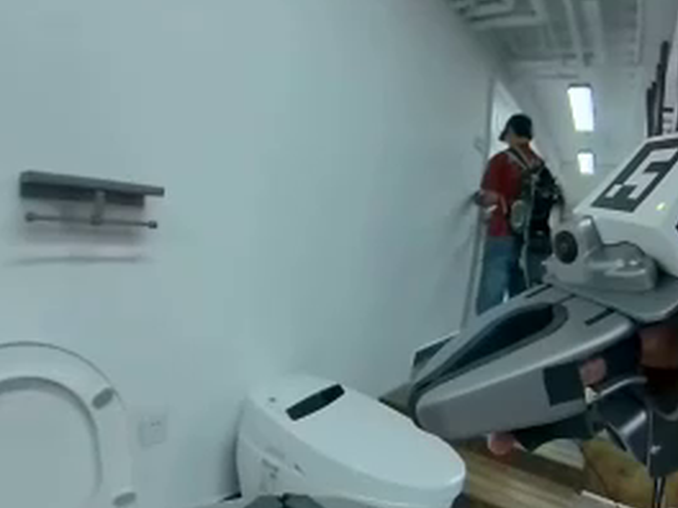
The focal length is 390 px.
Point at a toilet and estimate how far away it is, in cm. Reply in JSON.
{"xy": [312, 437], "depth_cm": 101.3}
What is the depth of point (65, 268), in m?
0.793
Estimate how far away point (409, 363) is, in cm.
222.4
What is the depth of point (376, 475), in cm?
89.6
